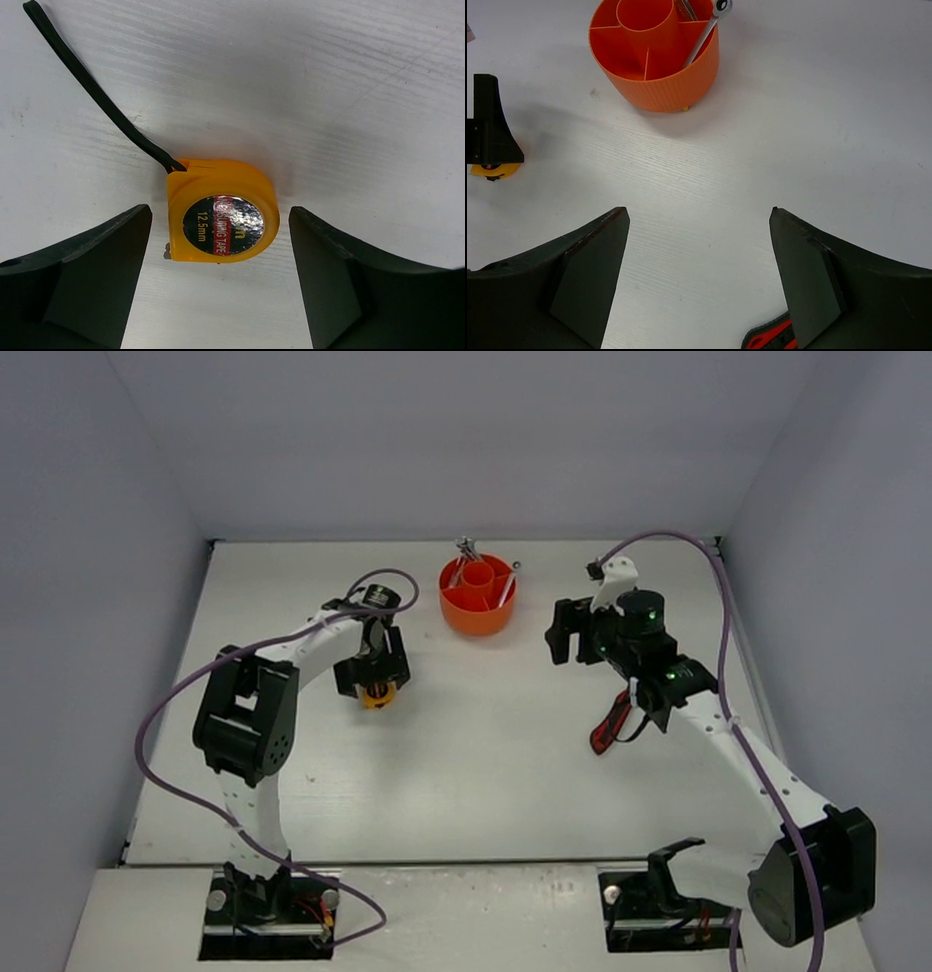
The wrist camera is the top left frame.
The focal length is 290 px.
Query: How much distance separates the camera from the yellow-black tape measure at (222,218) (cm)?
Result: 14 cm
